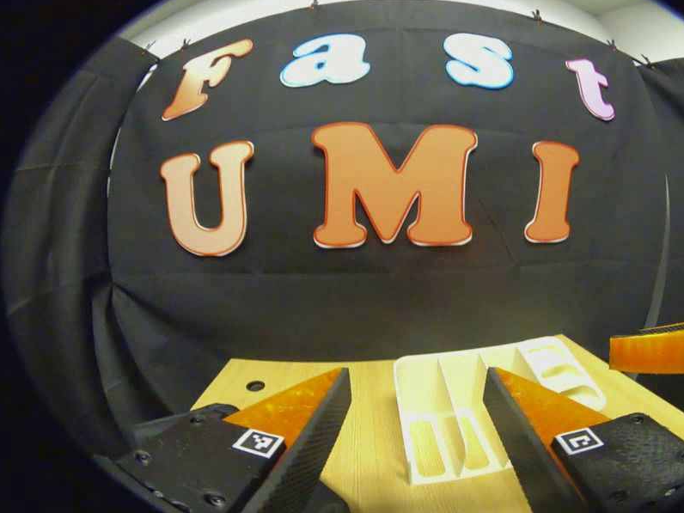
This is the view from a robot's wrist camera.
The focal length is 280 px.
[request] Depth reading at the surface at (432,104)?
a. 53 in
b. 33 in
c. 20 in
[reply] c
[request] For the log: distance between the surface at (187,201) and the surface at (585,256)?
a. 96 in
b. 45 in
c. 205 in
[reply] b
[request] What's the camera depth reading for the surface at (187,201)?
a. 26 in
b. 14 in
[reply] a
[request] How far off is the surface at (380,382) from the surface at (504,280)?
a. 11 in
b. 18 in
[reply] b
[request] Could you work out the distance between the surface at (541,394) and the surface at (421,434)?
a. 30 in
b. 20 in
c. 46 in
[reply] b
[request] Is the surface at (421,434) more in the foreground than the surface at (585,256)?
a. No
b. Yes
[reply] b
[request] Between the surface at (541,394) and the surface at (380,382), which is at greater depth?
a. the surface at (380,382)
b. the surface at (541,394)
[reply] a
[request] Depth estimate for the surface at (504,280), please.
a. 24 in
b. 13 in
[reply] a
